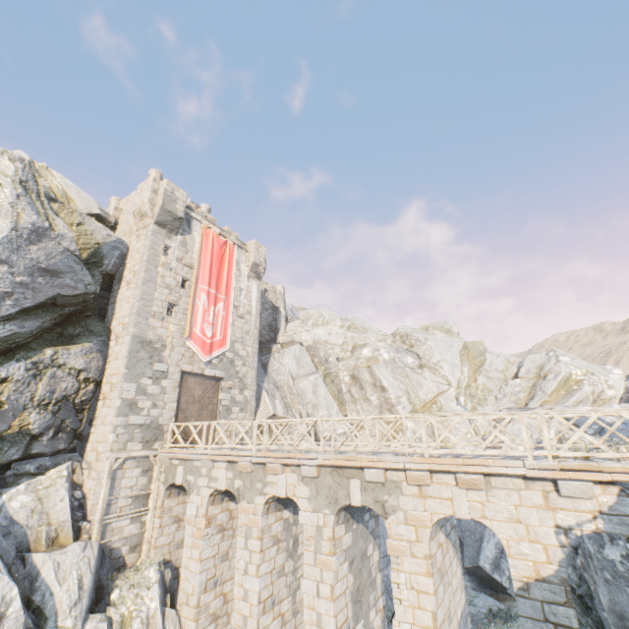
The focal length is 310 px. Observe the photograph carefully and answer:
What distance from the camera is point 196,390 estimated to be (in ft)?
59.4

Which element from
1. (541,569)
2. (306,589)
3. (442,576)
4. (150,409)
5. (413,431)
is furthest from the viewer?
(413,431)

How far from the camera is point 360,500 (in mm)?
9805

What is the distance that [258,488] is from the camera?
39.2 ft

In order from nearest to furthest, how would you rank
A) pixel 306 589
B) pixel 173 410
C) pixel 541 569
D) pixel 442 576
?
pixel 541 569
pixel 442 576
pixel 306 589
pixel 173 410

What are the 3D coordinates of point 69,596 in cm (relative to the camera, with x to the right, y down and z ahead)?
(-813, 933, 1042)

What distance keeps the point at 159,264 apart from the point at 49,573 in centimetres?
1331

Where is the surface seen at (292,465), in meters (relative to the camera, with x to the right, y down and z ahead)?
(-0.81, 5.51, 11.48)

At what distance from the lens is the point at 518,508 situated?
7809mm

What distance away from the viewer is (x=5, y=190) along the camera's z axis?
12.9 metres

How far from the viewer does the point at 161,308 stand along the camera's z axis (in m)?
17.0

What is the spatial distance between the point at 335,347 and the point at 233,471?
1960 centimetres

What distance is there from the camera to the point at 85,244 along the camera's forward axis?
1639 cm

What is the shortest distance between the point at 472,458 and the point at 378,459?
2.61m

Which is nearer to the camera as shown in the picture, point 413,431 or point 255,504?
point 255,504

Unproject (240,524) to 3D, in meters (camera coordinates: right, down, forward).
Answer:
(-2.82, 7.96, 11.94)

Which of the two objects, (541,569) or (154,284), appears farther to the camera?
(154,284)

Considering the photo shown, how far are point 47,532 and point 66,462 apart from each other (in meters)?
3.03

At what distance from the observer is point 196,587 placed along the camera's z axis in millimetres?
12195

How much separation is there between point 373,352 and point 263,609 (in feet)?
72.0

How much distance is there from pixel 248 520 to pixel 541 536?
9242mm

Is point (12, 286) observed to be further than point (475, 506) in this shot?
Yes

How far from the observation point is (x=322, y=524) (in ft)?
33.7
